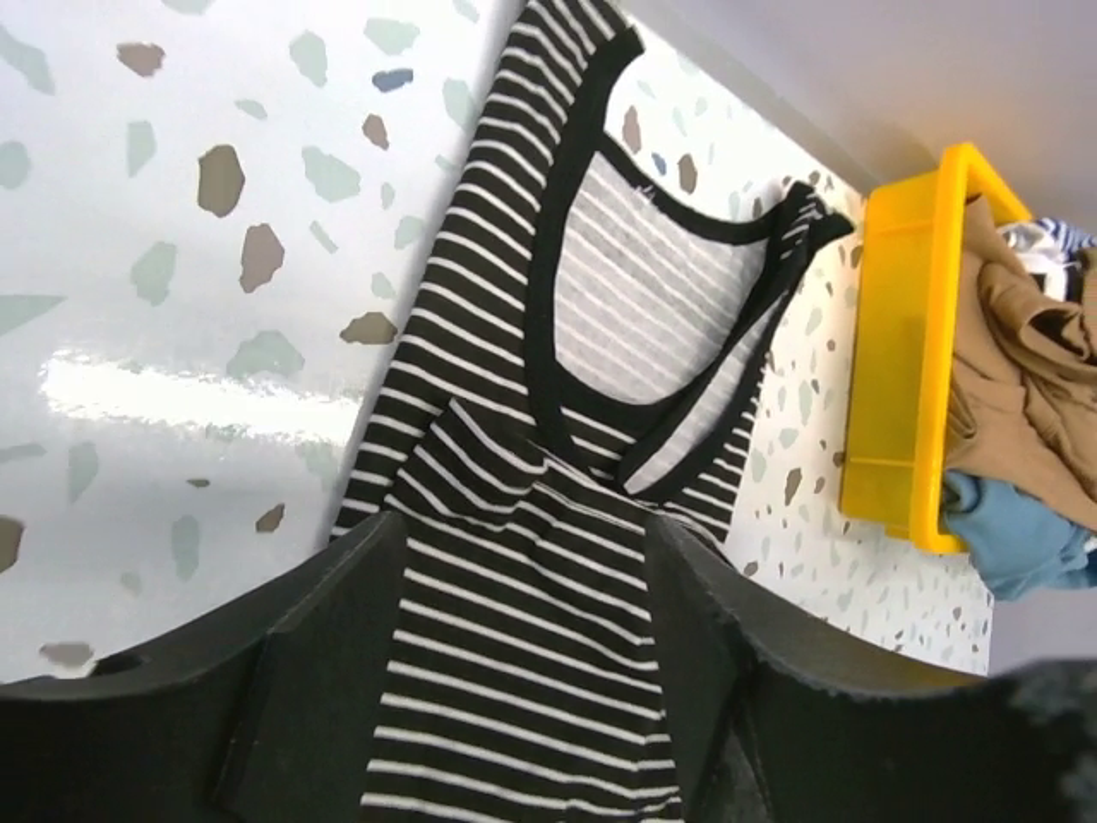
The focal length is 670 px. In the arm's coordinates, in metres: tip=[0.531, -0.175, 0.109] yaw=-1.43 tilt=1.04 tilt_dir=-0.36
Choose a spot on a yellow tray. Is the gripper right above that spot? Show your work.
Yellow tray: pixel (912, 215)
Going straight down, the gripper lands at: (358, 495)
Gap right in the image ≈ 0.342 m
Gap up in the image ≈ 0.154 m
Image right, in the arm's axes = (cos(yaw), sin(yaw)) = (cos(-1.43), sin(-1.43)) = (0.140, -0.990)
Image up, in the arm's axes = (-sin(yaw), cos(yaw)) = (0.990, 0.140)
Move = gap right × image right + gap up × image up = 0.342 × (0.140, -0.990) + 0.154 × (0.990, 0.140) = (0.200, -0.317) m
Goal = tip + move = (0.531, -0.175) + (0.200, -0.317) = (0.731, -0.492) m
Distance to move = √(0.200² + (-0.317)²) = 0.375 m
Lined up (within 0.02 m)? 0.375 ≥ 0.02, so no
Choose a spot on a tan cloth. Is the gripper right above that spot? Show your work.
Tan cloth: pixel (996, 403)
Going straight down, the gripper lands at: (358, 495)
Gap right in the image ≈ 0.402 m
Gap up in the image ≈ 0.038 m
Image right, in the arm's axes = (cos(yaw), sin(yaw)) = (cos(-1.43), sin(-1.43)) = (0.140, -0.990)
Image up, in the arm's axes = (-sin(yaw), cos(yaw)) = (0.990, 0.140)
Move = gap right × image right + gap up × image up = 0.402 × (0.140, -0.990) + 0.038 × (0.990, 0.140) = (0.094, -0.393) m
Goal = tip + move = (0.531, -0.175) + (0.094, -0.393) = (0.625, -0.568) m
Distance to move = √(0.094² + (-0.393)²) = 0.404 m
Lined up (within 0.02 m)? 0.404 ≥ 0.02, so no
